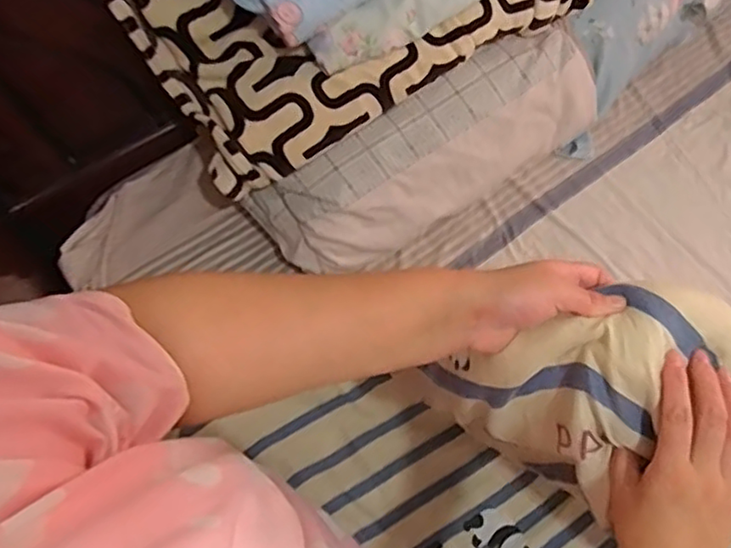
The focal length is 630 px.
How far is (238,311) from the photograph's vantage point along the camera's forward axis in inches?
16.28

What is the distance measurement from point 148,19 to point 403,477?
0.78 metres

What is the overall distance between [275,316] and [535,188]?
0.86 metres

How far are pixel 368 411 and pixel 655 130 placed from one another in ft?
2.58

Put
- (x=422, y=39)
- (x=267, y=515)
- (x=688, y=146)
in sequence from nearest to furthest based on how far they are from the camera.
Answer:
(x=267, y=515)
(x=422, y=39)
(x=688, y=146)

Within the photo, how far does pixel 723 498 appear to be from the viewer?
396 millimetres

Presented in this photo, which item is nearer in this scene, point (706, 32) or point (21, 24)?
point (21, 24)

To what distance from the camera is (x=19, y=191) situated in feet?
3.81

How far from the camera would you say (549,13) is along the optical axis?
1.01 meters

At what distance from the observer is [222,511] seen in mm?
315

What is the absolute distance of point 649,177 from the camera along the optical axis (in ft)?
3.76

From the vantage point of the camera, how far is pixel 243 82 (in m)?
0.98

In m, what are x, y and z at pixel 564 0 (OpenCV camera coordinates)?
(0.346, -0.478, 1.023)

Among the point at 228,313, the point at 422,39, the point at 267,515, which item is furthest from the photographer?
the point at 422,39

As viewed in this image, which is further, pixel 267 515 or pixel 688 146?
pixel 688 146

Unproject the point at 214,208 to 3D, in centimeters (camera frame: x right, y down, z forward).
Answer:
(-26.9, -12.6, 123.0)

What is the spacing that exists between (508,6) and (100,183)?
78.5 cm

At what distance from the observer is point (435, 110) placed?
3.353ft

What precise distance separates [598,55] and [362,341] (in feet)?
3.05

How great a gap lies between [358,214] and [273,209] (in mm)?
155

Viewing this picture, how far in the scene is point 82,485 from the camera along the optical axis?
0.969 feet

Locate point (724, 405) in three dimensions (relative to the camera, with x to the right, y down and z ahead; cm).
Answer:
(24.3, 8.9, 39.9)

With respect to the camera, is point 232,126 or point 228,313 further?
point 232,126
